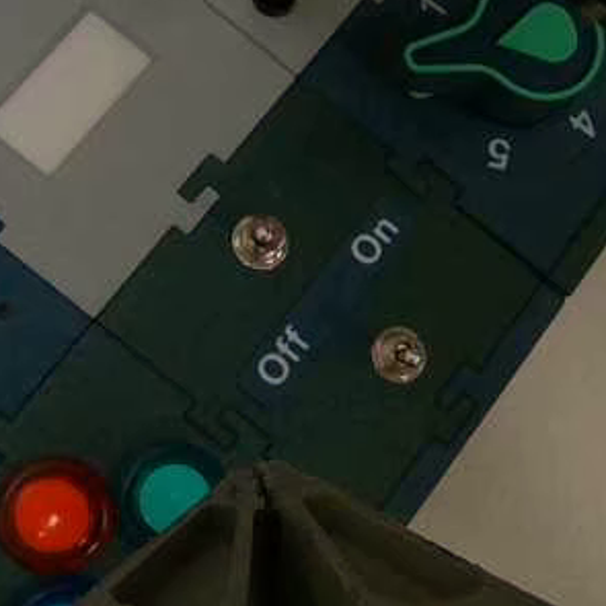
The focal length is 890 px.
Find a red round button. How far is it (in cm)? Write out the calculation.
Position in the image: (54, 508)
Endpoints: (54, 461), (54, 572)
Size in the image = 572 - 461 = 111 px
True size ≈ 3.0 cm
Depth = focal length · true size / size in the image = 890 · 3.0 / 111 = 24.1 cm
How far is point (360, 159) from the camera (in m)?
0.274
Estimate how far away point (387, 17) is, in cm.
28.1
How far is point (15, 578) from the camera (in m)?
0.245
